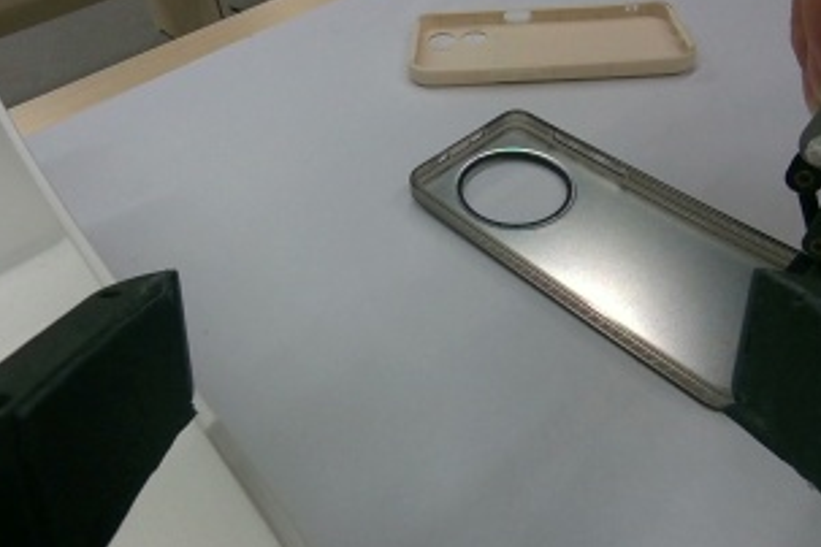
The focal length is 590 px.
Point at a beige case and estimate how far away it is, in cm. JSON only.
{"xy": [627, 39], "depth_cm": 37.4}
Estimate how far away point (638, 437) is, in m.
0.194
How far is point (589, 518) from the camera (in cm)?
17.7
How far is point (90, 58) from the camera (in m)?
2.000
